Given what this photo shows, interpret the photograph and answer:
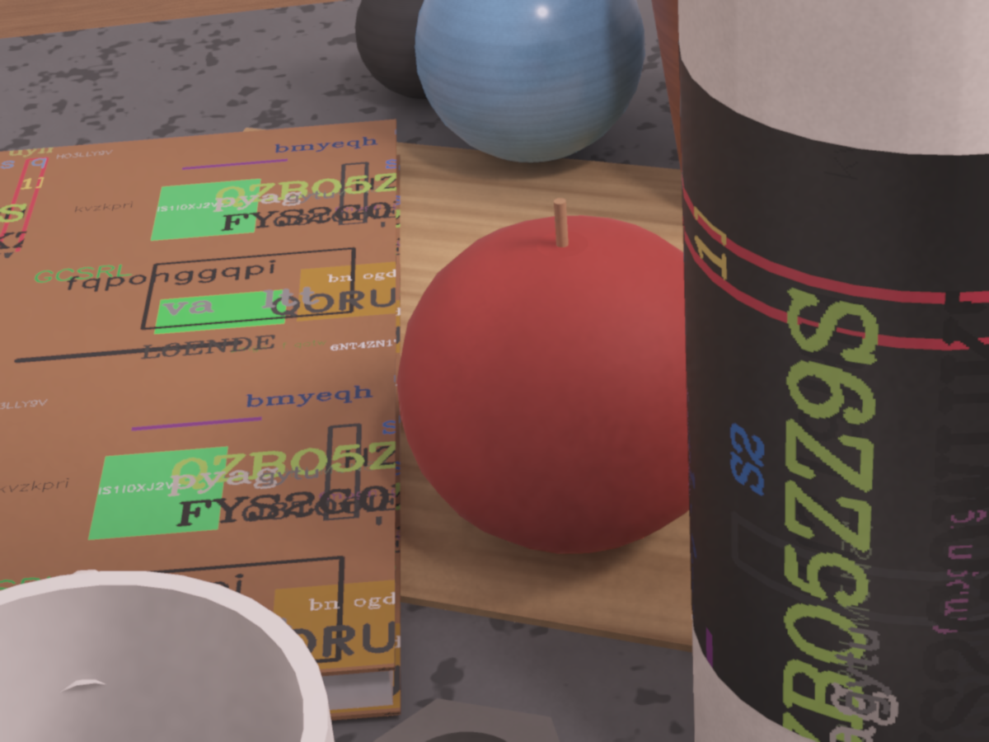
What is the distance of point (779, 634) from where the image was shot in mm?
325

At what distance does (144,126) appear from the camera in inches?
25.19

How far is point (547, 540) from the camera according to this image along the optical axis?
16.47 inches

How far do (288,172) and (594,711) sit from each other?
8.91 inches

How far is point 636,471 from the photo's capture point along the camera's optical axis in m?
0.405

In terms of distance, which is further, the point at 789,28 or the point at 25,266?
the point at 25,266

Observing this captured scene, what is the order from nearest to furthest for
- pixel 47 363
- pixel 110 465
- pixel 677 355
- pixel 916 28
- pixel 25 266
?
pixel 916 28, pixel 677 355, pixel 110 465, pixel 47 363, pixel 25 266

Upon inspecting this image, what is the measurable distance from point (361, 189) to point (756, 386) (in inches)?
10.88

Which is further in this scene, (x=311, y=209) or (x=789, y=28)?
(x=311, y=209)

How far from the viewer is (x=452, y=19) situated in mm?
560

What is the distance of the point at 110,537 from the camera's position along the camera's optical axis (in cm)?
43.7

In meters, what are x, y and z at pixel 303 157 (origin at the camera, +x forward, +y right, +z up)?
(0.581, -0.055, 0.061)

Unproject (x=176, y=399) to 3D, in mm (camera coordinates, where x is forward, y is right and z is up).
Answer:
(480, -76, -7)

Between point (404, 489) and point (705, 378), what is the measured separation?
0.527 feet

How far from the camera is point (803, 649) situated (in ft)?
1.059

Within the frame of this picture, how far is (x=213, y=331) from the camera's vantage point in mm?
505

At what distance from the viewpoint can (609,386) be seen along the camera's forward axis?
0.399 meters

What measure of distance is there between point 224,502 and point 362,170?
0.156m

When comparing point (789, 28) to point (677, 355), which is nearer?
point (789, 28)

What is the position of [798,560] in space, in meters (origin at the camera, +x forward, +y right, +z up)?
(0.314, 0.047, -0.029)

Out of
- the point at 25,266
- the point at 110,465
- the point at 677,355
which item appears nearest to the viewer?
the point at 677,355

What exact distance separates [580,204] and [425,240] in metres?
0.046

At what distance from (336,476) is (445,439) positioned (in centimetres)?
4.6
